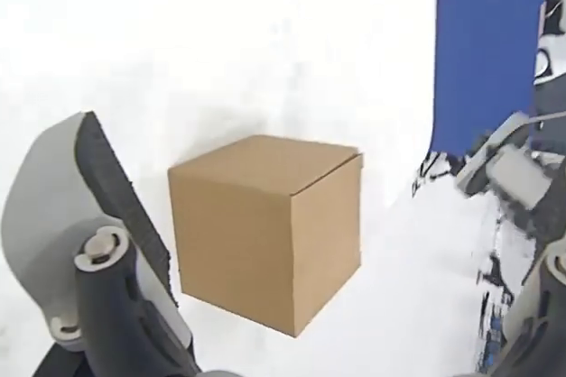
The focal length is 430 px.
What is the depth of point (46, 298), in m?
0.077
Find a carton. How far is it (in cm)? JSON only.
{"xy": [266, 229], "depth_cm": 21.5}
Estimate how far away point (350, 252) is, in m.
0.270
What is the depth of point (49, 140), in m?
0.091
